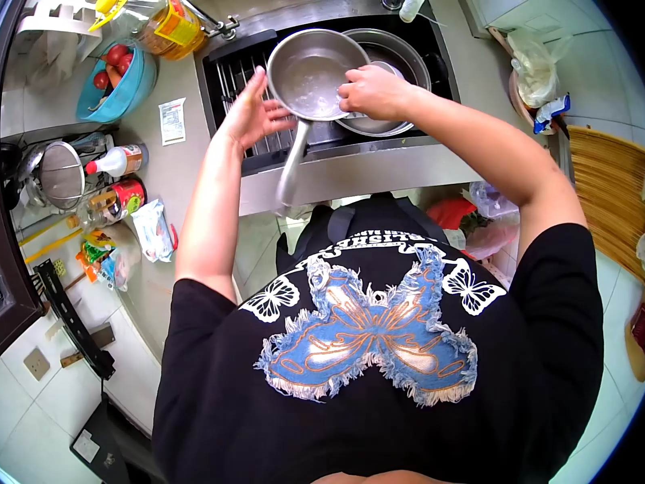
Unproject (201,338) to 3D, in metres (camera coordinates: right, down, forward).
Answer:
(-0.121, 0.099, 0.216)

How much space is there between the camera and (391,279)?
215 millimetres

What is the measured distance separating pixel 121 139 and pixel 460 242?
1.25 meters

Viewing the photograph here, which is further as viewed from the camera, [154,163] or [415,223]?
[154,163]

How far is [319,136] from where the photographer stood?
2.927ft

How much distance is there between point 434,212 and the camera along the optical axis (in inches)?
44.12

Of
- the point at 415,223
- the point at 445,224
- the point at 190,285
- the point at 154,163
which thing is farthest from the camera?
the point at 445,224

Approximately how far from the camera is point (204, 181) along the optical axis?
33.5cm

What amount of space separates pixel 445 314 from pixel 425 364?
4.3 cm

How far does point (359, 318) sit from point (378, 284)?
3.6 centimetres

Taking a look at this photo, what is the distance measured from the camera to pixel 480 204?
64.8 centimetres

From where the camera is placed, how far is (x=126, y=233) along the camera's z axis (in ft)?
2.23

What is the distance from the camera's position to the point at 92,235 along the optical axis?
21.68 inches

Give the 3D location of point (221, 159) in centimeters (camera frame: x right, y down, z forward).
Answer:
(-15.1, -12.6, 33.8)

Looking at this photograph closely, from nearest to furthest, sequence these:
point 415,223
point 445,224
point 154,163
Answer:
point 415,223, point 154,163, point 445,224

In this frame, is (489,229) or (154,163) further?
(489,229)

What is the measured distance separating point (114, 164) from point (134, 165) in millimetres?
80

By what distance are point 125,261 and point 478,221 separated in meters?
1.43

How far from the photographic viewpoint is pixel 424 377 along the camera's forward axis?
6.16 inches

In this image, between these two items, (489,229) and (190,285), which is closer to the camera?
(190,285)

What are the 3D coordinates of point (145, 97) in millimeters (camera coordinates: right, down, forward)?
(-506, -429, 493)

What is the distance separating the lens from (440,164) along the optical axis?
555 mm

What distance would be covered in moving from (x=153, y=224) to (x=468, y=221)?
1.28 metres
